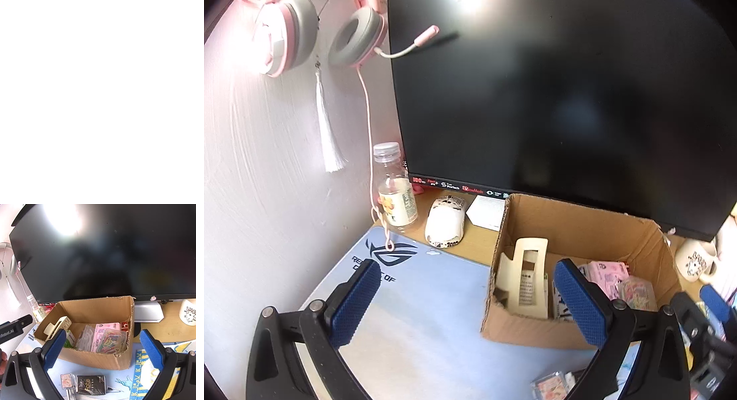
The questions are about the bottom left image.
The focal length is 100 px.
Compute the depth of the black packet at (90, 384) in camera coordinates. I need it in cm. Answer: I'd estimate 14.4 cm.
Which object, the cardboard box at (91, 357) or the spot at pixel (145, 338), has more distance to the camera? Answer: The cardboard box at (91, 357), it's more distant.
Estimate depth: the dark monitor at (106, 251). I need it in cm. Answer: The dark monitor at (106, 251) sits about 18.3 cm away.
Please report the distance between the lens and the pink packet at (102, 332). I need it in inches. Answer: About 9.1 in.
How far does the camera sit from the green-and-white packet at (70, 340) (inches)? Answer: About 9.9 in.
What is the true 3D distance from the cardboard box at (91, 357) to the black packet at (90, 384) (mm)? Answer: My estimate is 85 mm.
